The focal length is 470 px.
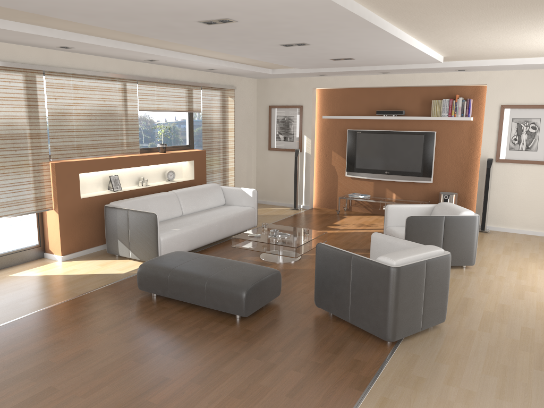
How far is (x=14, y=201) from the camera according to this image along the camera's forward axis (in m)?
5.25

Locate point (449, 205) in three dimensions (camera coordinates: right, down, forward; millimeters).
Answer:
(2225, 17, 5916)

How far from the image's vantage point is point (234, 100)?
28.7 feet

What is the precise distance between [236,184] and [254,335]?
5491 millimetres

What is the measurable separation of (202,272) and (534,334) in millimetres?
2909

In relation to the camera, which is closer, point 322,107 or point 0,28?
point 0,28

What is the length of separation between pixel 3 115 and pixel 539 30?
546 centimetres

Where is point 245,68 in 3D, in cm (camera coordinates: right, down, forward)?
(-43, -217, 758)

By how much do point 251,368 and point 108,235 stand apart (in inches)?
128

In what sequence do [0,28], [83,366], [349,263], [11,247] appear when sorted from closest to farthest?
[83,366] → [349,263] → [0,28] → [11,247]

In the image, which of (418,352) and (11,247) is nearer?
(418,352)

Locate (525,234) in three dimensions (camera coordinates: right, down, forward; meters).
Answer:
(3.98, 0.47, 7.41)

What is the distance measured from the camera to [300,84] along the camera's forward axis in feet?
29.3

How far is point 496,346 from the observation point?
12.2 ft

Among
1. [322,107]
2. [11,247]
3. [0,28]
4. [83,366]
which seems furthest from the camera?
[322,107]

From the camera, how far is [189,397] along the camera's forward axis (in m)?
3.01

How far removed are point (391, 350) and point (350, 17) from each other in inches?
101

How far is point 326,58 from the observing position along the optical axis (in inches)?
238

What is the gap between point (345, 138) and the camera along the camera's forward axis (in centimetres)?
893

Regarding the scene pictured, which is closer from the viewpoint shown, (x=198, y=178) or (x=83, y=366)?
(x=83, y=366)

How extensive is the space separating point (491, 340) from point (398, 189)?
4.95 m

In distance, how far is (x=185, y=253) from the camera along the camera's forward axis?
16.2 feet

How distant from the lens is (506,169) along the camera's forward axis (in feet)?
24.3
